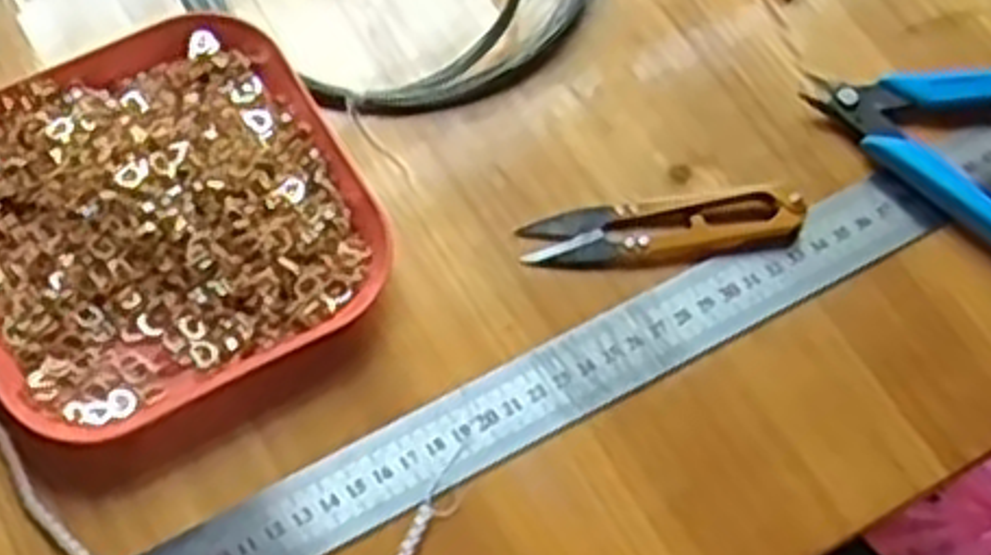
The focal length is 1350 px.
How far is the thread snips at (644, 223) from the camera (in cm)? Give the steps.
Endpoints: (527, 249), (806, 216)
Real size: about 10.1 cm
Size in the image = sqrt((806 - 527)^2 + (249 - 216)^2) = 281 px
Depth = focal length * real size / size in the image = 1350 * 10.1 / 281 = 48.5 cm
